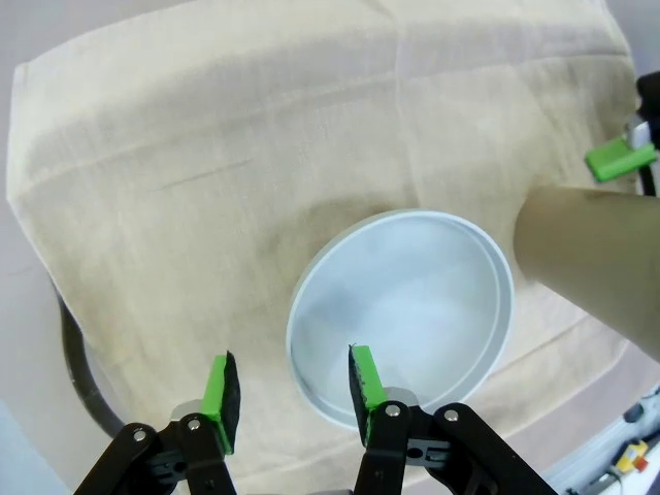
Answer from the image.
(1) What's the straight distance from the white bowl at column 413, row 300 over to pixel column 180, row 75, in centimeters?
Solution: That's roughly 15.9 cm.
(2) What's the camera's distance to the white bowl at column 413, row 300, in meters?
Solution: Estimated at 0.187 m.
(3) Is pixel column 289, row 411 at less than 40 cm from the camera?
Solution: yes
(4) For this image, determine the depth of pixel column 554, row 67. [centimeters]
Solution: I'd say 18.9 cm.
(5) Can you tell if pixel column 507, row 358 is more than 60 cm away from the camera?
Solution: no
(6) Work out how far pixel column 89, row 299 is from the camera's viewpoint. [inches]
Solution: The depth is 6.9 in.
